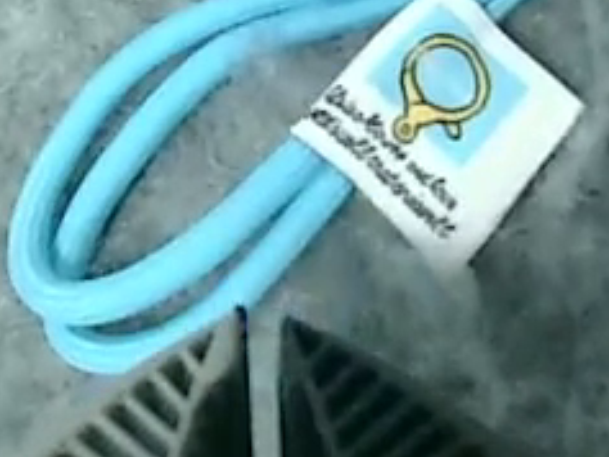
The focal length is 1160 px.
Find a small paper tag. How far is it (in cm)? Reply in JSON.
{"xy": [443, 119], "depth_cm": 15.3}
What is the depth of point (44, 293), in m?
0.156
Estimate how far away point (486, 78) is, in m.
0.154
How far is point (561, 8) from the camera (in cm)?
16.1
